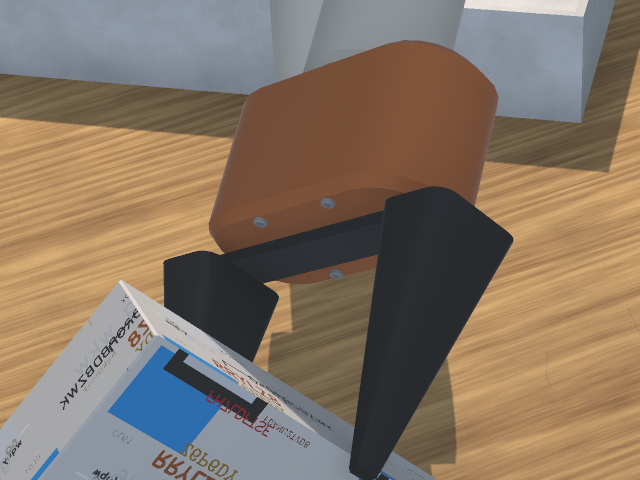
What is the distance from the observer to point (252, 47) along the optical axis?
4.217 ft

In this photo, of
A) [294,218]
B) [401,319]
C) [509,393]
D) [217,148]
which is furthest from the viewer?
[217,148]

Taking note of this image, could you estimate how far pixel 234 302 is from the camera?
0.730 m

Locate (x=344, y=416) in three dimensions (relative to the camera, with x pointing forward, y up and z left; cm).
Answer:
(103.4, -9.1, -1.3)

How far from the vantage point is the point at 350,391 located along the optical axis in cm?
105.0

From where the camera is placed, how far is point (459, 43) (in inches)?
49.04

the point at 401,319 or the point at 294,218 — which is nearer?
the point at 401,319

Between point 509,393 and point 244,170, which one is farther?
point 509,393

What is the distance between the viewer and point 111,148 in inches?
49.65

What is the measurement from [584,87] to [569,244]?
14.7cm

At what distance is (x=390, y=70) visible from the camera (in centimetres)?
69.1

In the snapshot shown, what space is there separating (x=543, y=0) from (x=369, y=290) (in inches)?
13.74

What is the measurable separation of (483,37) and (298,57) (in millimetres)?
179

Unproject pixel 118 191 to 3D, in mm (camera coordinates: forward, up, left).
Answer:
(1220, 29, 122)

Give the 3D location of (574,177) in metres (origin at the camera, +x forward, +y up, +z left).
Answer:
(1.206, 0.037, -0.152)

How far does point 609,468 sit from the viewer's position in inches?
38.98

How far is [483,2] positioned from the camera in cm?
138.7

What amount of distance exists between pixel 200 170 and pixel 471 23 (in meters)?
0.189

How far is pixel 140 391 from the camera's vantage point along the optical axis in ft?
1.957

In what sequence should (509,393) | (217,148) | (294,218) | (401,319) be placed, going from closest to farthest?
(401,319) < (294,218) < (509,393) < (217,148)

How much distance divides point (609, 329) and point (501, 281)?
7.3 centimetres

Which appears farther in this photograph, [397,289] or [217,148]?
[217,148]

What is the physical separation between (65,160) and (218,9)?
13.7cm
